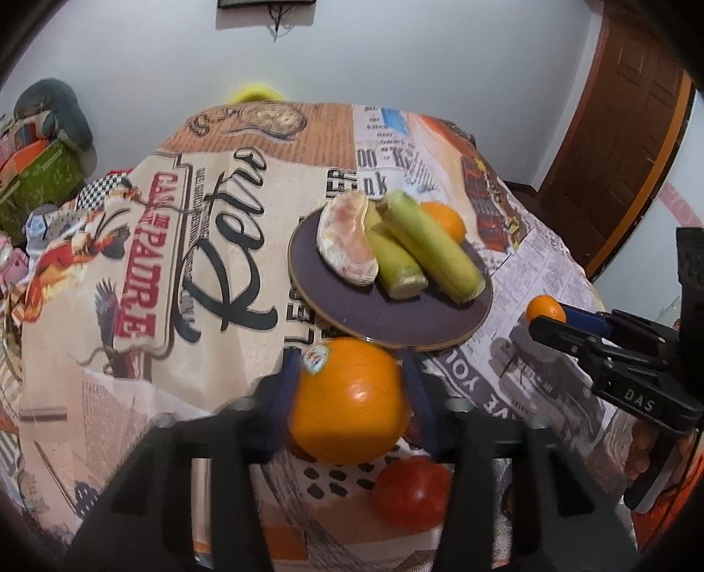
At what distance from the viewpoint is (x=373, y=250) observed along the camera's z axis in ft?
0.748

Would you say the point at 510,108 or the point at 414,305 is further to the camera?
the point at 510,108

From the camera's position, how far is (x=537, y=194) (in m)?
1.785

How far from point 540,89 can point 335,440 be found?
209.7 cm

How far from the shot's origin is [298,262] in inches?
8.64

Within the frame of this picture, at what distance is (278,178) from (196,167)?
0.405 ft

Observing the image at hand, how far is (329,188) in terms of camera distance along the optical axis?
332mm

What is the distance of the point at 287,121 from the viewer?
41.5cm

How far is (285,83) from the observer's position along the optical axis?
0.926 m

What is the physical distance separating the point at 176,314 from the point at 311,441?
158 millimetres

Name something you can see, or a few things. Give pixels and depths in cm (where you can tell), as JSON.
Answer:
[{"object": "wooden door", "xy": [616, 145]}, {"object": "dark round plate", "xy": [379, 317], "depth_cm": 21.1}, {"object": "red tomato", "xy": [414, 493], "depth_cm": 10.4}]

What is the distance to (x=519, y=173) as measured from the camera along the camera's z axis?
1.698 m

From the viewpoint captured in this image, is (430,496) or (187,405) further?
(187,405)

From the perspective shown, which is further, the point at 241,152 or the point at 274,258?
the point at 241,152

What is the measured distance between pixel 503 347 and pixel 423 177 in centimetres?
27.6

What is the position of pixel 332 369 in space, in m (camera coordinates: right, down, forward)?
(-0.008, 0.036, 0.109)

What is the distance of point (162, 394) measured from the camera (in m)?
0.133

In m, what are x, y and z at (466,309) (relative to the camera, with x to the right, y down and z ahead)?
(0.101, 0.024, 0.225)
